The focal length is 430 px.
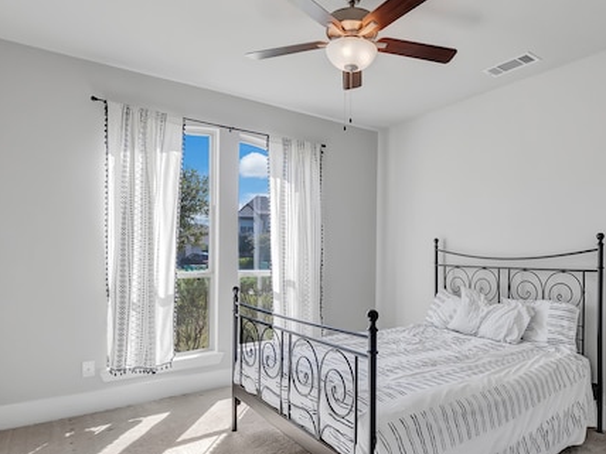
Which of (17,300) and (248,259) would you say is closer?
(17,300)

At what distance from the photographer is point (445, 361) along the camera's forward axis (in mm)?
2693

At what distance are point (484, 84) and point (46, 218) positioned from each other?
3721 mm

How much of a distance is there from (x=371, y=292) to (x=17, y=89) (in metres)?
3.76

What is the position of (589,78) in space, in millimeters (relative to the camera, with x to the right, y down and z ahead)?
(2196, -1139, 3133)

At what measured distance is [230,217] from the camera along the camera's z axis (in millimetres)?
4264

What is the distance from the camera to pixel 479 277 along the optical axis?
13.0ft

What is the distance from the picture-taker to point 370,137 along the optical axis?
5.23 metres

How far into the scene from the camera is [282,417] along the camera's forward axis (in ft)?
8.31

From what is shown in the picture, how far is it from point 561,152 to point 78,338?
13.4 feet

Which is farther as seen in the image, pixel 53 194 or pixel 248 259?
pixel 248 259

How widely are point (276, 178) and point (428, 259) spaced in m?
1.80

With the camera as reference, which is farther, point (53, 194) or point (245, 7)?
point (53, 194)

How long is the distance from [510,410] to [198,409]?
2.40 m

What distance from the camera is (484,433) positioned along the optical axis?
2.10m

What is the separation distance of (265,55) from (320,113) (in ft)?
7.19

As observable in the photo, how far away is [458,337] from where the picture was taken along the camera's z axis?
3.38 m

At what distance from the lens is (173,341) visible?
12.6 ft

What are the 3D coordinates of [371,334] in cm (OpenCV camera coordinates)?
(31, 48, 190)

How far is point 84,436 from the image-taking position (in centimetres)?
312

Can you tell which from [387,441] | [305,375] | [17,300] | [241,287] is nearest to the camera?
[387,441]

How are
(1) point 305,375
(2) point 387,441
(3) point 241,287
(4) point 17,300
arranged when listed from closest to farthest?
(2) point 387,441 → (1) point 305,375 → (4) point 17,300 → (3) point 241,287

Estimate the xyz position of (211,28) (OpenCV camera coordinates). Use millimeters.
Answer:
(-593, -1325, 3077)
